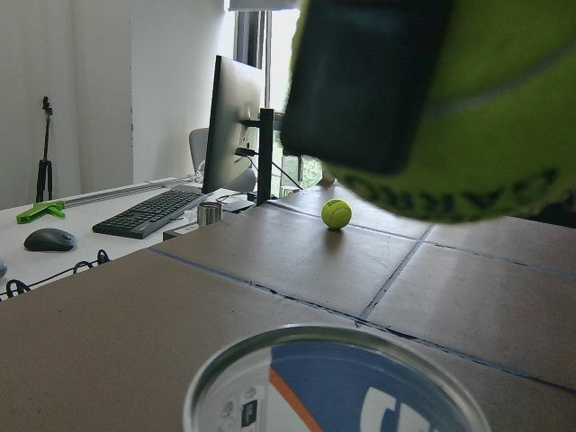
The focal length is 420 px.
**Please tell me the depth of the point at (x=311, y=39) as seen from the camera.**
113 mm

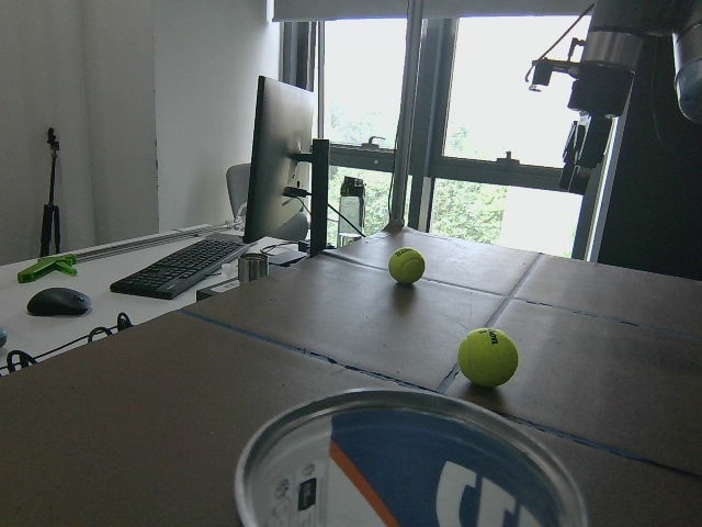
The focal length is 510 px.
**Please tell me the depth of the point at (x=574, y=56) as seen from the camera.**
714 mm

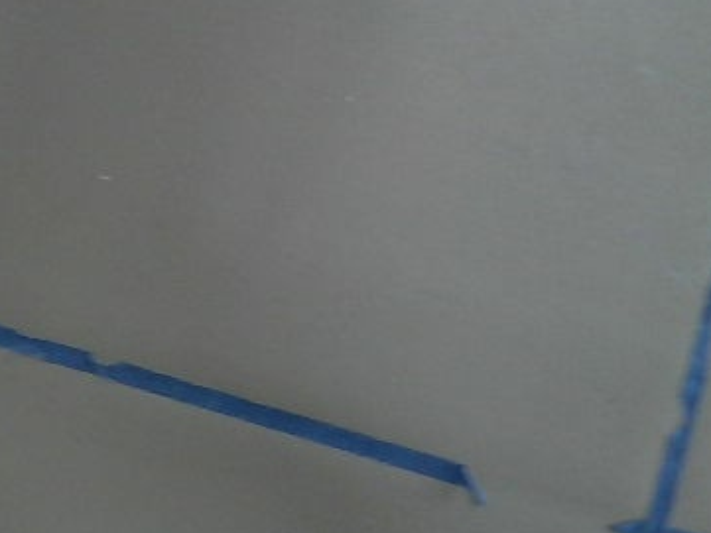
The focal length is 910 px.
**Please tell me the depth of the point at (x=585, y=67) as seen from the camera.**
440 mm

